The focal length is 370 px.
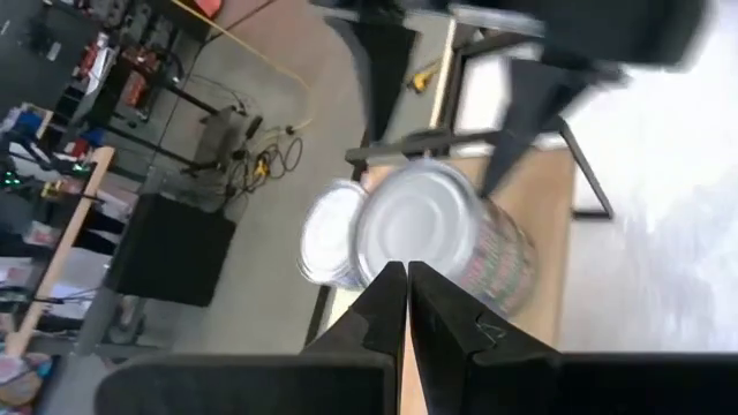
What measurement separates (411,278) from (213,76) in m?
4.508

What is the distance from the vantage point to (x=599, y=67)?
127 millimetres

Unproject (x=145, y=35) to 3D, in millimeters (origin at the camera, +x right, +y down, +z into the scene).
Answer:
(-2377, -1853, 3878)

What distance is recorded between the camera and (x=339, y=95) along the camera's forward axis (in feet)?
7.784

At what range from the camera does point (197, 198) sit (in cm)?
292.8

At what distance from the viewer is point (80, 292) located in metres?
2.646

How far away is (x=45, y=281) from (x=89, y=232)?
0.477 metres

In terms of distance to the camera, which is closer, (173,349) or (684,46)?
(684,46)

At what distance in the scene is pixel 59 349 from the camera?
7.586 feet

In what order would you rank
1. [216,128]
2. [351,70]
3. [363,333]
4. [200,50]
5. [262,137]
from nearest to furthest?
[363,333]
[351,70]
[262,137]
[216,128]
[200,50]

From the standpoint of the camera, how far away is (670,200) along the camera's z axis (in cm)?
33.7

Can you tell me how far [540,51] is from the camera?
13.2 centimetres

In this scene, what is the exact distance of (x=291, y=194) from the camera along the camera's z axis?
7.697ft

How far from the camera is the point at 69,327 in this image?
261.4cm

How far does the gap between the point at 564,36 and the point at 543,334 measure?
0.178 metres

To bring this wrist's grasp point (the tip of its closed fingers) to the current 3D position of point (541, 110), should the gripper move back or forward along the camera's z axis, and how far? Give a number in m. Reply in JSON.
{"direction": "forward", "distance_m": 0.043}

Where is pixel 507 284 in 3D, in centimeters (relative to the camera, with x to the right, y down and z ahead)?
(7.9, 4.2, 21.6)

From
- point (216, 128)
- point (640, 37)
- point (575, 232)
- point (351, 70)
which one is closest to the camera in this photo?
point (640, 37)

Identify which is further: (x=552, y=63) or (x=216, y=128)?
(x=216, y=128)

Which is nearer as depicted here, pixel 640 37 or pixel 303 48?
pixel 640 37

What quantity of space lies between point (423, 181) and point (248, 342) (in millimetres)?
2172

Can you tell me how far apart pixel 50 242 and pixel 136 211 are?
2.235 ft

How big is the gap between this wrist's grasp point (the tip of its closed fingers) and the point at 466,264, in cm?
8.1

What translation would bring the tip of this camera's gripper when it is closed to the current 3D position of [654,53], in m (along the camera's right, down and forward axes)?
(0.076, -0.067, 0.003)

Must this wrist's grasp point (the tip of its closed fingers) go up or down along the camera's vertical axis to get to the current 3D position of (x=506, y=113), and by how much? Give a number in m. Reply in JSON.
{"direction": "up", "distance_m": 0.061}

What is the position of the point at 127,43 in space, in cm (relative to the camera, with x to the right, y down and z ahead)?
(-195.2, -134.2, 294.3)

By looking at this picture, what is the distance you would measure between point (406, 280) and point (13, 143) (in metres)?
3.529
